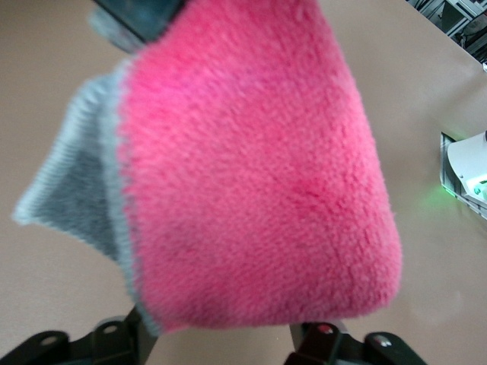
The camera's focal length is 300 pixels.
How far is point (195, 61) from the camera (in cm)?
7.3
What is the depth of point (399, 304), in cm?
48.0
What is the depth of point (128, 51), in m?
0.076
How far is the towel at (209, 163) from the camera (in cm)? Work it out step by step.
True size ≈ 9.5 cm
Opposite edges: (36, 177), (376, 151)
Apparent size = √((376 − 36)² + (177 − 151)²) = 341 px
Depth = focal length × true size ÷ apparent size = 300 × 9.5 ÷ 341 = 8.4 cm
